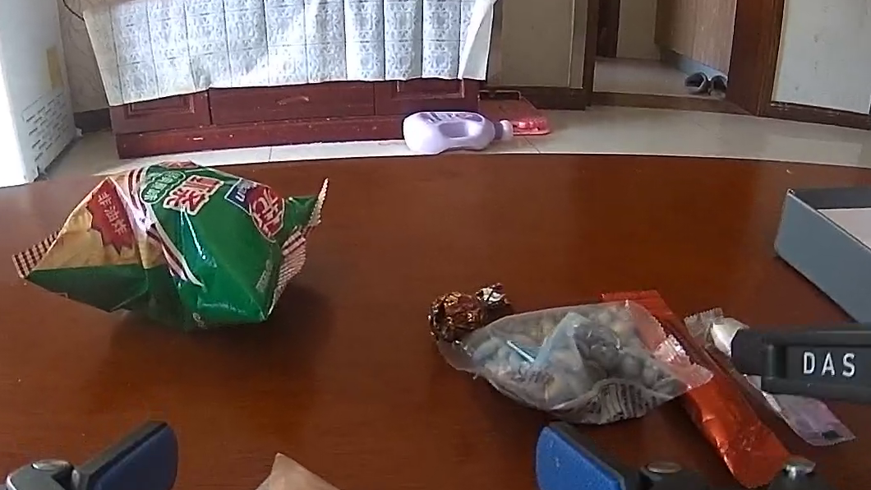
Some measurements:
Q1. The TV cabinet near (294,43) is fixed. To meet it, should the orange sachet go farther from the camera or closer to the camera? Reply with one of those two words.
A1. farther

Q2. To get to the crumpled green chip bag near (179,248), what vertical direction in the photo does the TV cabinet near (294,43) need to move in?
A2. down

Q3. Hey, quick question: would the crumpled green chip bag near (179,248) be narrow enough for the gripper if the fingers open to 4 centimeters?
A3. no

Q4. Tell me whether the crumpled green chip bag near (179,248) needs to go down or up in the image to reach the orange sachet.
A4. down

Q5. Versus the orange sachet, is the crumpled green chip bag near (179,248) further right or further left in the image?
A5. left

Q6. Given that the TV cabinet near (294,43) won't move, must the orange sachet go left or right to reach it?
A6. left

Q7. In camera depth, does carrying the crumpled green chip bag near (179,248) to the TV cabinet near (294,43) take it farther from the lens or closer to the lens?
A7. farther

